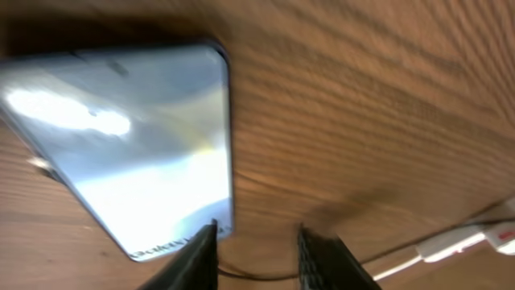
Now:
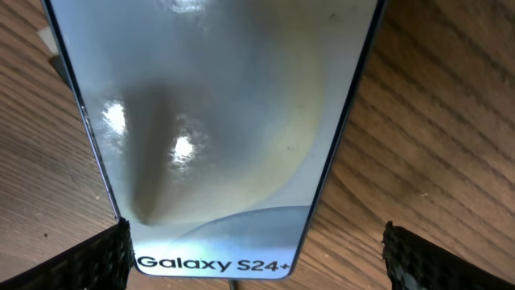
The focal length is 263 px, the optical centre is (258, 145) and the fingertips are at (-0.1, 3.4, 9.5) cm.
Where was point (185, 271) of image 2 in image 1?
[164, 251]
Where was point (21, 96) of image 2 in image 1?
[21, 190]
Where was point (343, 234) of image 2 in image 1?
[258, 200]
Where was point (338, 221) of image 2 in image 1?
[252, 195]
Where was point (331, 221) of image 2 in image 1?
[249, 196]
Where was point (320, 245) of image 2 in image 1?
[247, 209]
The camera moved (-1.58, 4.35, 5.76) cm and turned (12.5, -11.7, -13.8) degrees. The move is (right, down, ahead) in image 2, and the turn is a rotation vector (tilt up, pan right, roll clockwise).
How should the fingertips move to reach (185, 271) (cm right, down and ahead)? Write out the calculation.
Same point in image 1: (164, 251)
Lens distortion: small
Corrected for the turn = (164, 251) rotated by (-12.5, 11.7, 13.8) degrees = (184, 294)
Shift in y = 294 - 271 = 23 px
Pixels from centre = 294 - 145 = 149 px
Depth = (focal length × move down - pixels from centre × move ahead) / shift = (263 × 4.35 - 149 × 5.76) / 23 = (1144.05 - 858.24) / 23 = 285.81 / 23 = 12.4 cm
Right of the camera = (x - centre x) × depth / focal length = (185 - 258) × 12.4 / 263 = -3.4 cm
Down from the camera = (y - centre y) × depth / focal length = (271 - 145) × 12.4 / 263 = 5.9 cm
Offset = (right, down, depth) - fingertips = (-3.4, 5.9, 12.4) - (-0.1, 3.4, 9.5) = (-3.3, 2.5, 2.9) cm
Between the fingers? no
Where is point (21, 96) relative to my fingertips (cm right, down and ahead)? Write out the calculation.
Same point in image 1: (21, 190)
Lens distortion: small
Corrected for the turn = (21, 190) rotated by (-12.5, 11.7, 13.8) degrees = (88, 193)
Shift in y = 193 - 96 = 97 px
Pixels from centre = 193 - 145 = 48 px
Depth = (focal length × move down - pixels from centre × move ahead) / shift = (263 × 4.35 - 48 × 5.76) / 97 = (1144.05 - 276.48) / 97 = 867.57 / 97 = 8.9 cm
Right of the camera ≈ -8.2 cm
Down from the camera ≈ -1.7 cm
Offset = (right, down, depth) - fingertips = (-8.2, -1.7, 8.9) - (-0.1, 3.4, 9.5) = (-8.1, -5.1, -0.6) cm
Between the fingers? no
